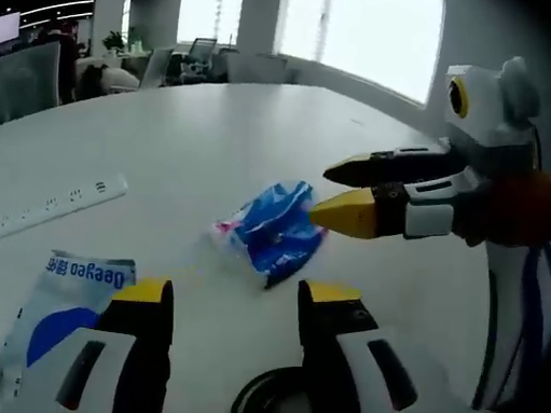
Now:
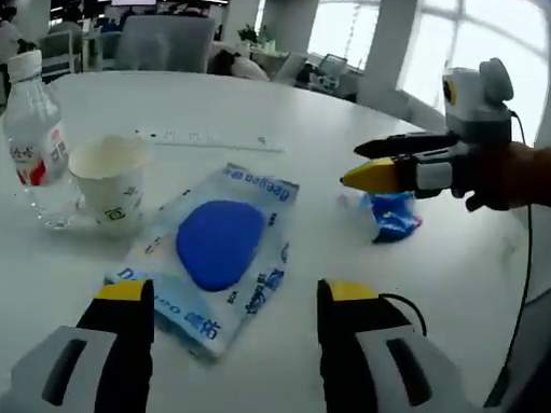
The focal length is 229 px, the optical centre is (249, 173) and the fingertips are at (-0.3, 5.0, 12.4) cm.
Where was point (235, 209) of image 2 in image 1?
[68, 321]
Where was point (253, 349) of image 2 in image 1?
out of view
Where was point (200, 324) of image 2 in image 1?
out of view
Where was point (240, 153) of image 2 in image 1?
[80, 216]
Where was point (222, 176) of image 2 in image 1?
[48, 275]
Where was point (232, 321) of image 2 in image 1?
out of view
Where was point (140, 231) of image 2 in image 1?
[2, 372]
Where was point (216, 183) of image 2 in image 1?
[44, 289]
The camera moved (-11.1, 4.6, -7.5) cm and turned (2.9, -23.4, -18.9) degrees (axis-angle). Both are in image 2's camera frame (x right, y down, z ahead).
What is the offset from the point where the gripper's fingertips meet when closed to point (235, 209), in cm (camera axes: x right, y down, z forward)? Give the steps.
Match in image 1: (68, 321)
Lens distortion: too large to triangulate
Depth ≈ 24.1 cm
Right of the camera = (x − centre x) × depth ÷ focal length = (235 − 249) × 24.1 ÷ 229 = -1.5 cm
Down from the camera = (y − centre y) × depth ÷ focal length = (209 − 173) × 24.1 ÷ 229 = 3.8 cm
From the fingertips = (right, down, depth) − fingertips = (-1.5, 3.8, 24.1) − (-0.3, 5.0, 12.4) = (-1.2, -1.2, 11.7) cm
Would the fingertips close on that exact spot? no
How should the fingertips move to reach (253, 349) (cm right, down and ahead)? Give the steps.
Match in image 1: out of view, so can't triangulate
Depth ≈ 14.2 cm
Right of the camera ≈ 0.4 cm
Down from the camera ≈ 13.9 cm
From the fingertips = (right, down, depth) − fingertips = (0.4, 13.9, 14.2) − (-0.3, 5.0, 12.4) = (0.7, 8.9, 1.8) cm
Would the fingertips close on that exact spot? no
